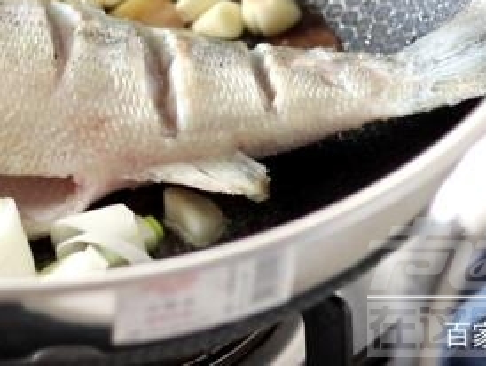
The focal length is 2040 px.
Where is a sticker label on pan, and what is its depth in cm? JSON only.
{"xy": [201, 299], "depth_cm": 62.5}
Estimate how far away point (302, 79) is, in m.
0.77
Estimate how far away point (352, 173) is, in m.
0.79
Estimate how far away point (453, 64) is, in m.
0.76
